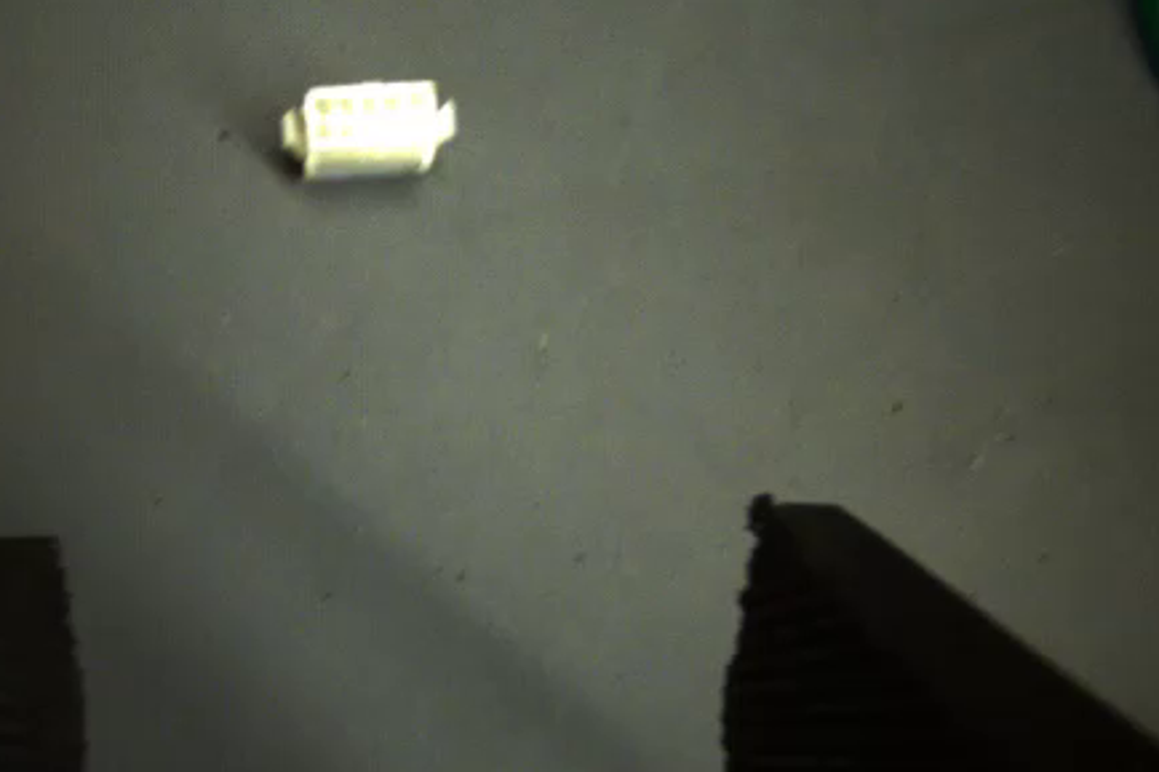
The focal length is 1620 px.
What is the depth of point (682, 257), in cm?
28.9
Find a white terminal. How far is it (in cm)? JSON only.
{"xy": [369, 129], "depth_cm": 26.3}
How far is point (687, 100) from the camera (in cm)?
29.1
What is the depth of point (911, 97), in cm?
29.8
